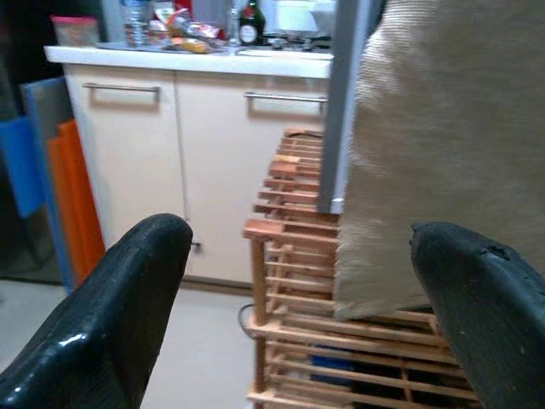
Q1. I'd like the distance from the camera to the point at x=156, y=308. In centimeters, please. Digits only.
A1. 7.9

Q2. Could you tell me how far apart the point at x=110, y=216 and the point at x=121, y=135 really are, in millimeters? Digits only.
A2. 299

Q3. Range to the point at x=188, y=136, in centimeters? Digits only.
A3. 96.8

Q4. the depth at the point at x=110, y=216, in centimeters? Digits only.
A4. 114.0

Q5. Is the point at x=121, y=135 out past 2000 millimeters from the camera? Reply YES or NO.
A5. NO

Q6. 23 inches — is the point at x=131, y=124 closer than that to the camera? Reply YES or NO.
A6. NO

